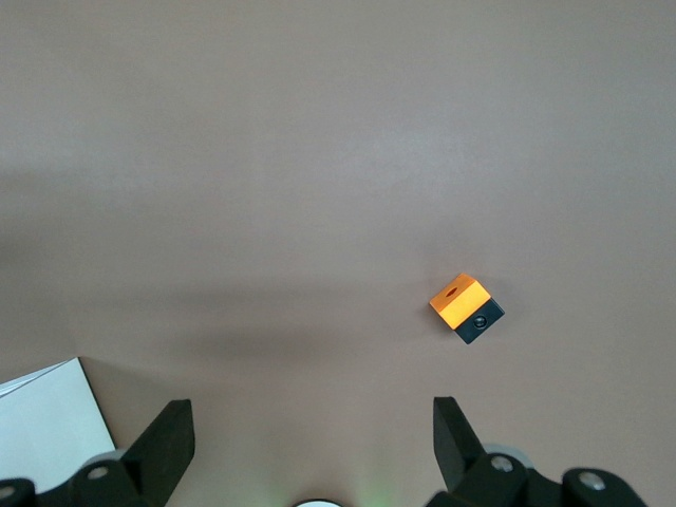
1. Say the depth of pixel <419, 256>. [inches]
25.5
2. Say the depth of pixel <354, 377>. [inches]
26.5
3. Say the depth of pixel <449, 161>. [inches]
24.8
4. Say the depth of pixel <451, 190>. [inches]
25.0
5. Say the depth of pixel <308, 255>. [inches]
25.6
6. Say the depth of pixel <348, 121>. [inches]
24.6
